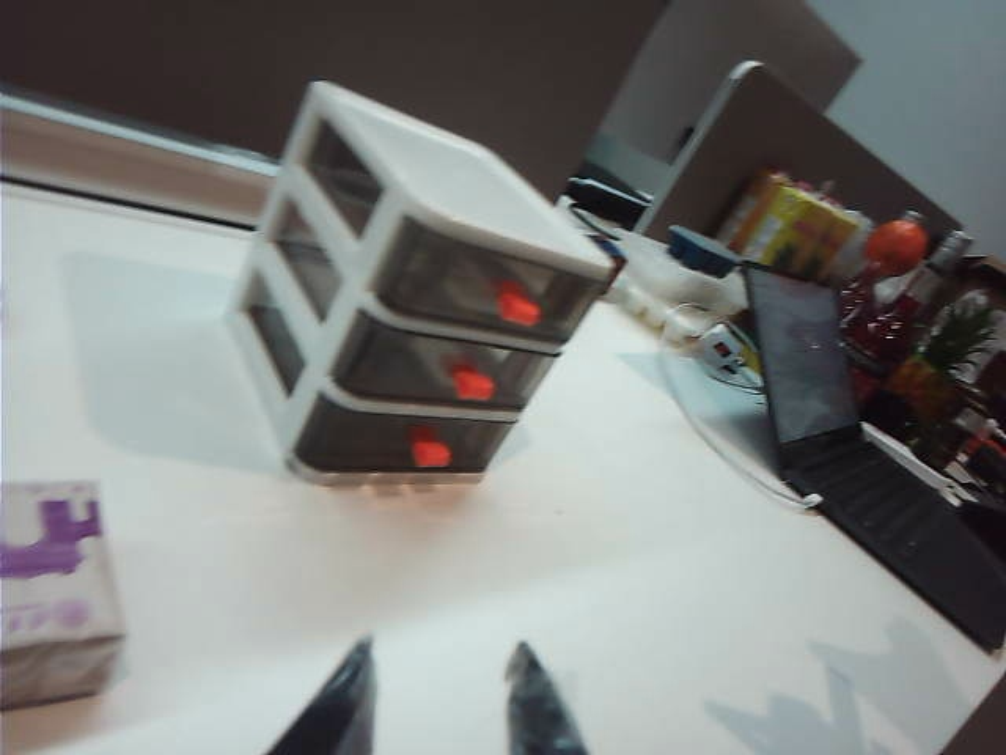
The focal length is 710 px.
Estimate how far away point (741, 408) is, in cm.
84.3
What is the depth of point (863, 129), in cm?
226.6
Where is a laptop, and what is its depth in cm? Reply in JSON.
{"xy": [849, 427], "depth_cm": 87.1}
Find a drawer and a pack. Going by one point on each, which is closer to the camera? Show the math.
Drawer: at (426, 301), depth ≈ 33.9 cm
Pack: at (51, 590), depth ≈ 22.5 cm
Compare the depths: 22.5 < 33.9
Closer to the camera: pack
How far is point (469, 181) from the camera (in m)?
0.40
